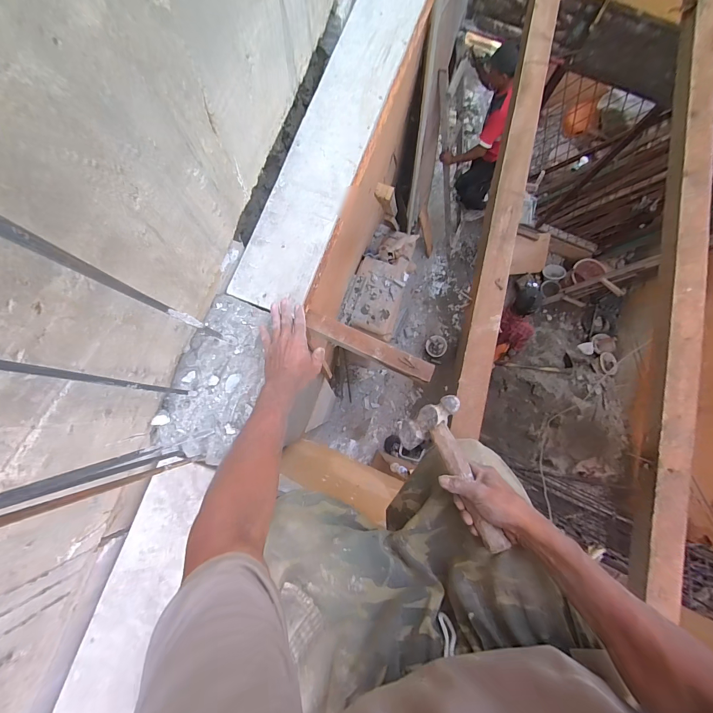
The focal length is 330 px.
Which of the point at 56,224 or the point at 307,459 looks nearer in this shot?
the point at 56,224

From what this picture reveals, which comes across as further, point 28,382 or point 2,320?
point 28,382

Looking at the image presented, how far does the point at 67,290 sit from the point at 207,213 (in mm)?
242

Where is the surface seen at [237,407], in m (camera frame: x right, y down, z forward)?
(-0.220, 0.094, 0.615)

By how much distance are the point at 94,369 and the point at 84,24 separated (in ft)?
1.05

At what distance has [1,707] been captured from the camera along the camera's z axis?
439mm

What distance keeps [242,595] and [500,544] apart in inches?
12.95

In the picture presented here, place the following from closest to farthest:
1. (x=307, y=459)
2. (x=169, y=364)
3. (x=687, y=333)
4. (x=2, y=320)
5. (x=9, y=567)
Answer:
(x=2, y=320)
(x=9, y=567)
(x=169, y=364)
(x=687, y=333)
(x=307, y=459)

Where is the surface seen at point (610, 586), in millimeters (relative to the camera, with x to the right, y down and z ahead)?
(273, 247, 358)

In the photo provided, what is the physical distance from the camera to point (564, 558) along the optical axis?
384mm

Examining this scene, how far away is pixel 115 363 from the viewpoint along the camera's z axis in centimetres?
42.4

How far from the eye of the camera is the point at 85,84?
0.28m

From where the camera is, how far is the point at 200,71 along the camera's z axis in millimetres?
398

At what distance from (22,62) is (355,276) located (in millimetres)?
2489

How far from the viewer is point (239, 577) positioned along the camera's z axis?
0.27 m

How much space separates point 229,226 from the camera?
1.912ft

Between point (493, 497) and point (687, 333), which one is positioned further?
point (687, 333)

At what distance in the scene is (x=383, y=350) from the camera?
704mm

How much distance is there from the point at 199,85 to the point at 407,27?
61.8 centimetres

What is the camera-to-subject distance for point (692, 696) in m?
0.29

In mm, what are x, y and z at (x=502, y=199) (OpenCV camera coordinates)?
(335, -361, 765)

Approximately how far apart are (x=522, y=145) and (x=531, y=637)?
93.7 cm

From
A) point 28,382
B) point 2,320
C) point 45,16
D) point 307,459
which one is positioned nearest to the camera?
point 45,16
